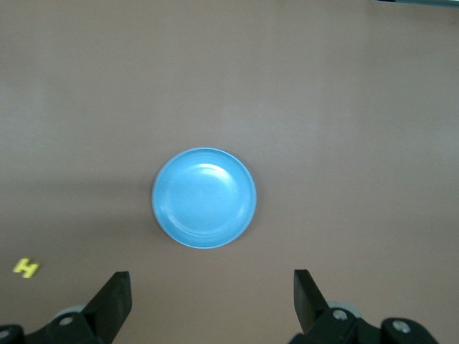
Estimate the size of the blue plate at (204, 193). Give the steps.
Real size ≈ 20.0 cm
Edge pixels: (152, 198), (255, 198)
Size in the image = 255 − 152 = 103 px
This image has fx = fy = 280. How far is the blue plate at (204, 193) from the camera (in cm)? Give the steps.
Distance = focal length × real size / size in the image = 280 × 20.0 / 103 = 54.4 cm
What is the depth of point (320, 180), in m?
0.575
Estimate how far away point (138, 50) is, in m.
0.535
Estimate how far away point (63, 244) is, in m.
0.547
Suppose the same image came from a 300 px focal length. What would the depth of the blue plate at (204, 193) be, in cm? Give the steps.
Distance = focal length × real size / size in the image = 300 × 20.0 / 103 = 58.3 cm
